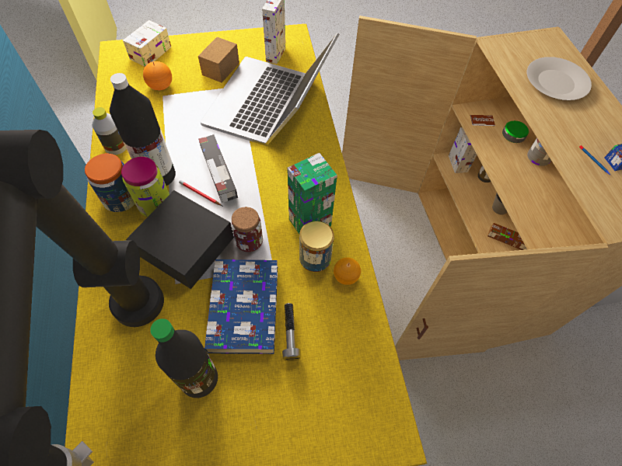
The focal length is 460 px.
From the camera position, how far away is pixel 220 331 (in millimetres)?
942

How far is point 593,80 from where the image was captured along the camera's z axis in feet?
4.675

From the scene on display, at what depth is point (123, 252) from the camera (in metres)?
0.805

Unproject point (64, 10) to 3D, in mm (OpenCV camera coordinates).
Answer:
(-1114, -1009, 2082)

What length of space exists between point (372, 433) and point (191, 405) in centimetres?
35.6

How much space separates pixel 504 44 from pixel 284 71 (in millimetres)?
733

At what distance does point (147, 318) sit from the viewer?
958 mm

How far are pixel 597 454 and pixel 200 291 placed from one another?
5.253 ft

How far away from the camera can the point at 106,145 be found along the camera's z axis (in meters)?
1.185

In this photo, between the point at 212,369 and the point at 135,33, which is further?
the point at 135,33

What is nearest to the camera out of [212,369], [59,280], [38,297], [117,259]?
[117,259]

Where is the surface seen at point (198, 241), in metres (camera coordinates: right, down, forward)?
(-0.246, 0.018, 1.008)

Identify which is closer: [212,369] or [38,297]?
[212,369]

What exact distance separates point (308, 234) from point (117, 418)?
51.7cm

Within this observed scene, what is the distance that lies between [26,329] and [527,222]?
1421 mm

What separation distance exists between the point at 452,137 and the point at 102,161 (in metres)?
1.409

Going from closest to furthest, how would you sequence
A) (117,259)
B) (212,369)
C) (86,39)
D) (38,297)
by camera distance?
(117,259) → (212,369) → (38,297) → (86,39)

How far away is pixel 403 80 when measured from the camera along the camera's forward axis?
1.725m

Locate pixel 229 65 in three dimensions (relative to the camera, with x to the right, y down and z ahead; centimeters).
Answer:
(-24.2, -49.8, 136.7)

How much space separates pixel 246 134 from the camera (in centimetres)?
124.8

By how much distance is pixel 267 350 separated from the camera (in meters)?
0.941

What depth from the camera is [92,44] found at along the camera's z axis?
7.561 feet
